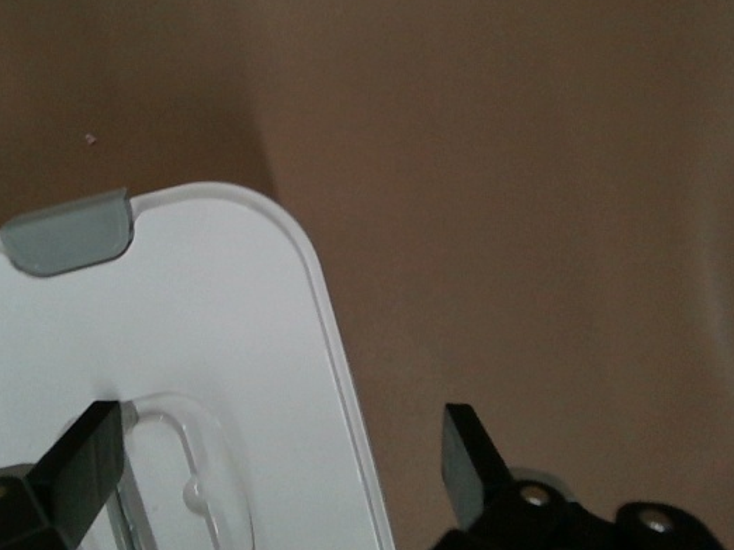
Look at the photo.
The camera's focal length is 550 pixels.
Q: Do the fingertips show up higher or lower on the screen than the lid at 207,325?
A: In the image, the fingertips appear lower than the lid at 207,325.
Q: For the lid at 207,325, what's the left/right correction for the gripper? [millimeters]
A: Just about 47 mm left.
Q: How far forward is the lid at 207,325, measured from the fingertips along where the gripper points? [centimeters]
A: Looks like 12.0 cm.
